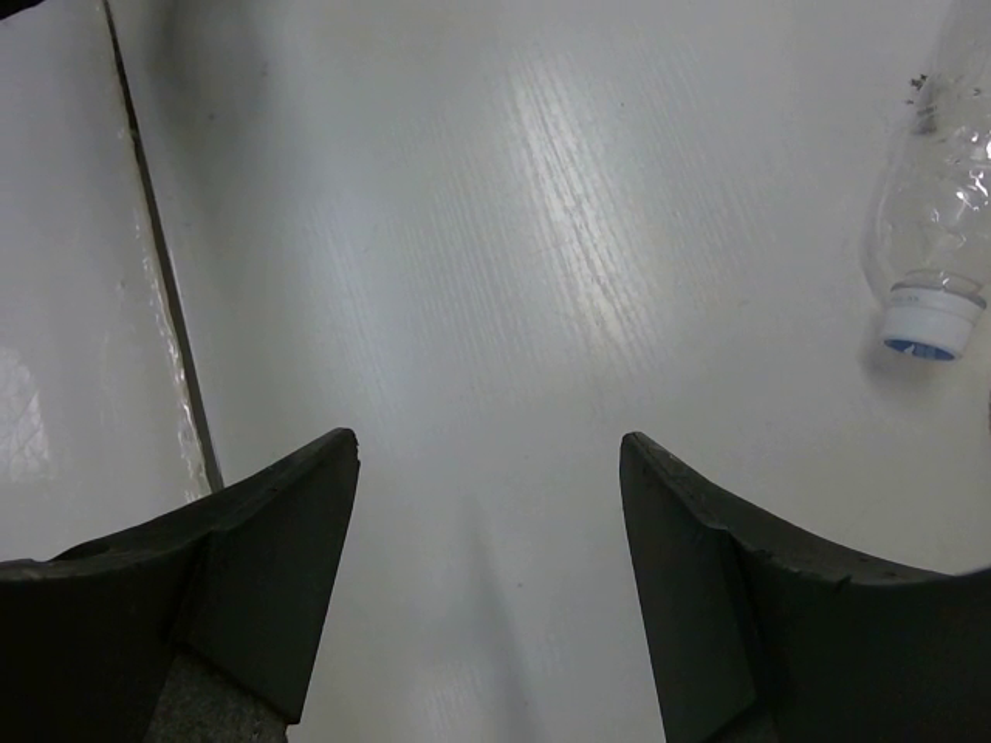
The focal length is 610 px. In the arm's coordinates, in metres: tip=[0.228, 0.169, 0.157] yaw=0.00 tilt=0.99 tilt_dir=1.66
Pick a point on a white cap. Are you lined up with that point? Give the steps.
White cap: at (926, 324)
Where the gripper would land, going straight down: (543, 441)
Offset right in the image ≈ 0.153 m
Offset up in the image ≈ 0.045 m
Image right, in the arm's axes = (cos(yaw), sin(yaw)) = (cos(0.00), sin(0.00)) = (1.000, 0.000)
Image up, in the arm's axes = (-sin(yaw), cos(yaw)) = (0.000, 1.000)
Move = offset right · image right + offset up · image up = 0.153 · (1.000, 0.000) + 0.045 · (0.000, 1.000) = (0.153, 0.045) m
Goal = tip + move = (0.228, 0.169) + (0.153, 0.045) = (0.381, 0.214) m
Distance to move = √(0.153² + 0.045²) = 0.159 m
Lined up (within 0.02 m)? 0.159 ≥ 0.02, so no
